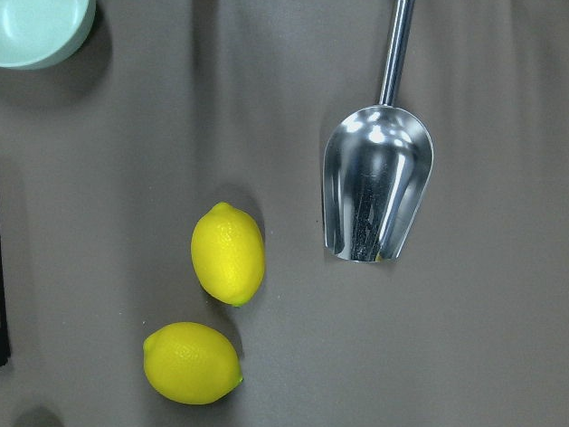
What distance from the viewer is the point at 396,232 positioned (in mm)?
390

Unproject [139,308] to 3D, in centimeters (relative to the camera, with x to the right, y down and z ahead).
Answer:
(-14.2, 9.3, 41.1)

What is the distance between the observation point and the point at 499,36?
408 mm

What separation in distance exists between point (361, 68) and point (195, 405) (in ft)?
1.212

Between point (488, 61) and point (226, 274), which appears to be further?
point (488, 61)

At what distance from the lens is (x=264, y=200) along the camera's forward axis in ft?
1.345

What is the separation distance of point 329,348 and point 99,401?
23.3 centimetres

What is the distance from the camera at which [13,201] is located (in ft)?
1.335

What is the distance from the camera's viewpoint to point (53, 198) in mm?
407

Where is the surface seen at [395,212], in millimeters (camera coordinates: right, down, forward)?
(103, -1, 386)

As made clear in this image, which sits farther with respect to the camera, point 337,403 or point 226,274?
point 337,403

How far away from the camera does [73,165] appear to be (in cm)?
40.7

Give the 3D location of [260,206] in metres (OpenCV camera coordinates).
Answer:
(-0.024, -0.007, 0.410)

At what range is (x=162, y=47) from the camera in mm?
406

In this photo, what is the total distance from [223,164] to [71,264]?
6.99 inches

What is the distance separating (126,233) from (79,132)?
4.26 inches

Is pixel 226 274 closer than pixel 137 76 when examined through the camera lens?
Yes

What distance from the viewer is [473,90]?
16.10 inches

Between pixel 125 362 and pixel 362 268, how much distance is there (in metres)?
0.251

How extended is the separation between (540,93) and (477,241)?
15.8 cm

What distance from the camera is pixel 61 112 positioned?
1.331 feet
